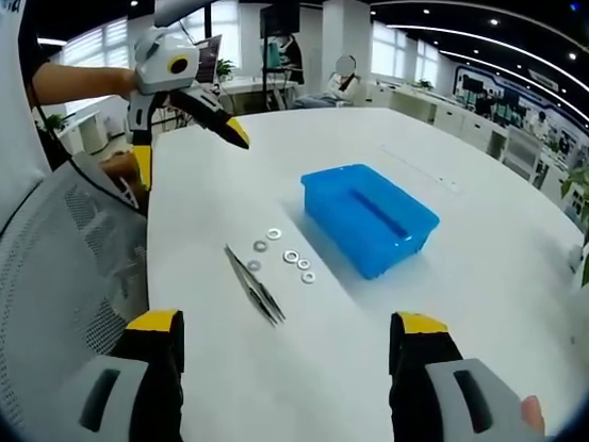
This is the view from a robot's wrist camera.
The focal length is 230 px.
Query: Compare the depth of the surface at x=273, y=35 and the surface at x=206, y=336; which is closer to the camera?
Result: the surface at x=206, y=336
Query: Is it more than 600 centimeters from the camera to the surface at x=248, y=69?
Result: no
Query: The surface at x=316, y=323 — depth? A rough figure will do.
Result: 20 centimeters
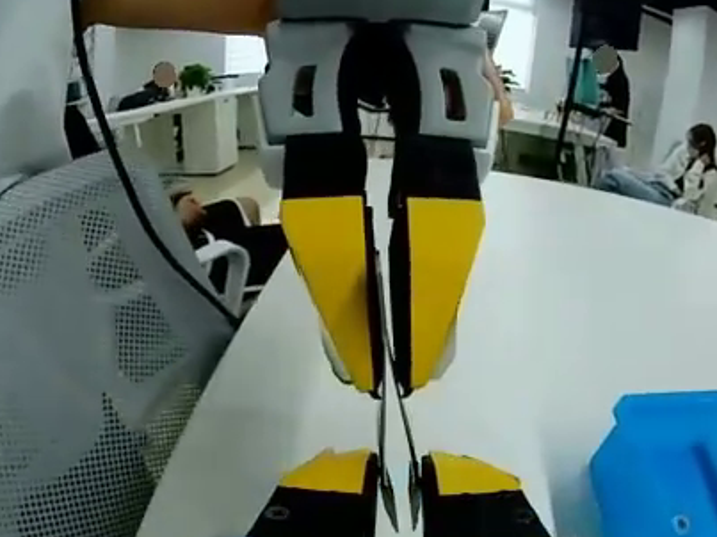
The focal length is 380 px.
Query: Compare the depth of the surface at x=347, y=226 and the surface at x=531, y=31; which is closer to the camera?
Result: the surface at x=347, y=226
Query: Is it more than 53 centimeters from the camera to the surface at x=136, y=326?
Result: no
Query: The surface at x=326, y=464 — depth? A rough figure will do.
Result: 9 centimeters
